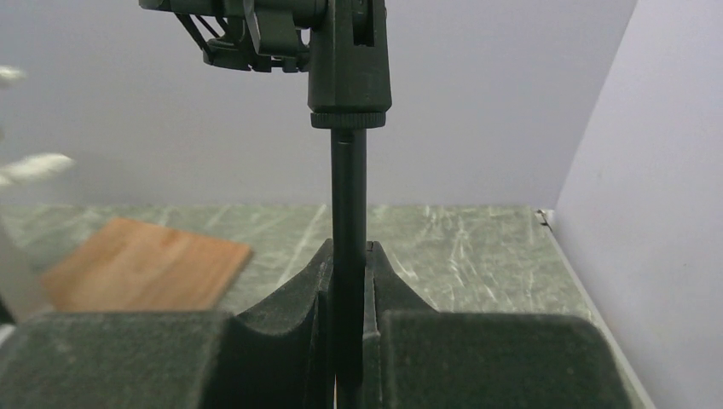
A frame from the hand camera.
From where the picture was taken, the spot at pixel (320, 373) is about 8.5 centimetres away.
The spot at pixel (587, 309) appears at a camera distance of 43.2 centimetres.
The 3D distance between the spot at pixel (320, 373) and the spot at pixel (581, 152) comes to 54.4 centimetres.
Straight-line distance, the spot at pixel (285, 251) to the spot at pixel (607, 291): 41.6 centimetres.
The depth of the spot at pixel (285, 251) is 50.1 centimetres.
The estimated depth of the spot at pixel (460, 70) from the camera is 46.3 centimetres.
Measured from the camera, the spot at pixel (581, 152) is 51.8 centimetres away.
